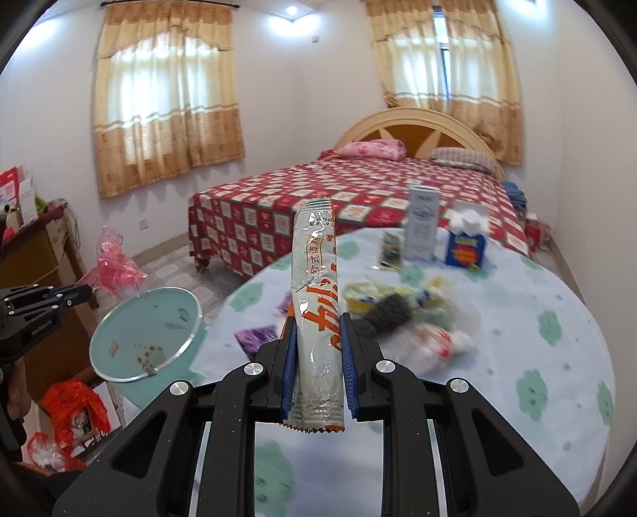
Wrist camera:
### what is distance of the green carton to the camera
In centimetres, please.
Green carton not visible.

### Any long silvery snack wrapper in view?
Yep.

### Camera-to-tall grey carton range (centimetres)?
About 38.8 cm.

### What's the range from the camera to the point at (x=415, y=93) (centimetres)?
About 196.6 cm.

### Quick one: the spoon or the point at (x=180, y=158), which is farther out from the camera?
Spoon not found.

